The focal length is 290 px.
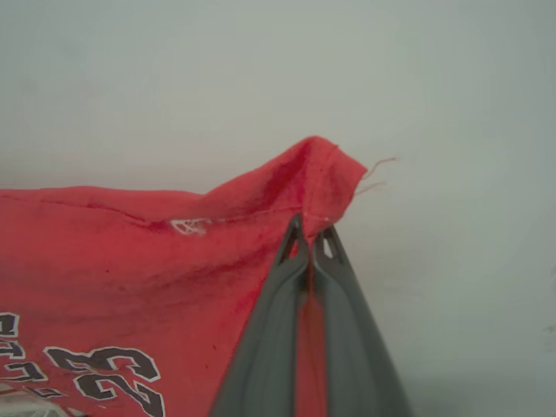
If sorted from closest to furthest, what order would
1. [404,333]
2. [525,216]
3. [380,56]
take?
1. [380,56]
2. [525,216]
3. [404,333]

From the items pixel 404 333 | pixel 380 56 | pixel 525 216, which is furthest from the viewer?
pixel 404 333

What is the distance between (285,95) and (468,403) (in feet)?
1.601

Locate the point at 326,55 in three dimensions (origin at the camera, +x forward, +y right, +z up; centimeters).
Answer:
(21.1, 3.7, 11.6)

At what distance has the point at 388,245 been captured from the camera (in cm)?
28.9

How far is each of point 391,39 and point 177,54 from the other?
0.163 m

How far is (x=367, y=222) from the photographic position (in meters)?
0.285

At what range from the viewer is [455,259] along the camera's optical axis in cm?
28.4

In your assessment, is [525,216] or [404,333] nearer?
[525,216]

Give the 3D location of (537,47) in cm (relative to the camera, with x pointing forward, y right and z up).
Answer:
(18.1, 19.0, 11.9)

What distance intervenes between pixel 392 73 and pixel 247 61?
113mm

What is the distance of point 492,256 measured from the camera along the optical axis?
0.276 metres

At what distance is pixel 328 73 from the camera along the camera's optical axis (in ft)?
0.711

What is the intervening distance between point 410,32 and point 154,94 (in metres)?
0.206

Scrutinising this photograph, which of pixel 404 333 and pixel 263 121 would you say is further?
pixel 404 333

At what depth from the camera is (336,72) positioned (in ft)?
0.707

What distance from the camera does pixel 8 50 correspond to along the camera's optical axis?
241 millimetres

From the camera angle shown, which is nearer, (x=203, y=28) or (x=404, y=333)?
(x=203, y=28)

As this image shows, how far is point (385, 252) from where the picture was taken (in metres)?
0.293

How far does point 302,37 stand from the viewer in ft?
0.680

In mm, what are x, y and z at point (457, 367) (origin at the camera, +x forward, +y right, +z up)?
(348, 237, -212)

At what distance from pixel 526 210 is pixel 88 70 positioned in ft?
1.349

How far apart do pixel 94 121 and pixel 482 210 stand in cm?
36.9
